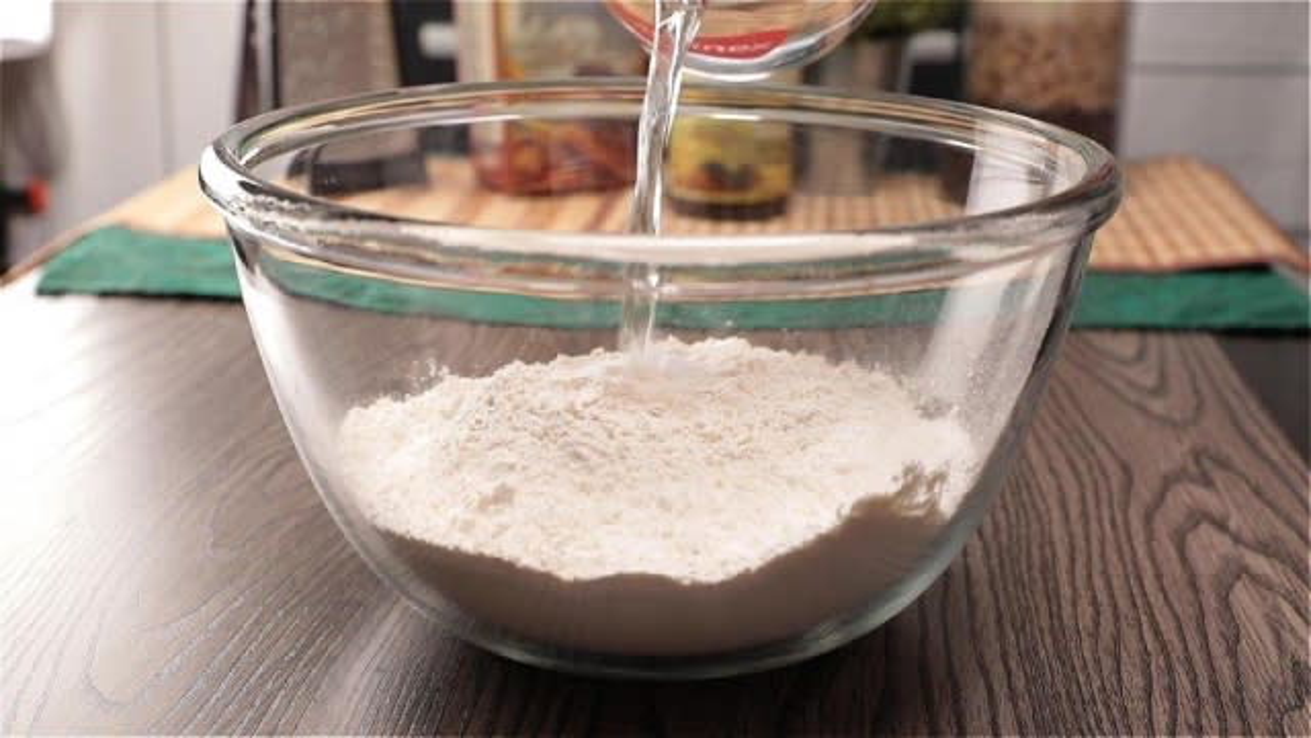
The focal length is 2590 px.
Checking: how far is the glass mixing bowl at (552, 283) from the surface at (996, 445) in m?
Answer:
Roughly 0.146 m in a straight line.
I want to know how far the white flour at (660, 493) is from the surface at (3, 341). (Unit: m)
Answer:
Approximately 0.425 m.
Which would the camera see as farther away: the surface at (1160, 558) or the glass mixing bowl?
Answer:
I think the surface at (1160, 558).
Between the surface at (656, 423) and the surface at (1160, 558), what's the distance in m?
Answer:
Estimated: 0.207 m.
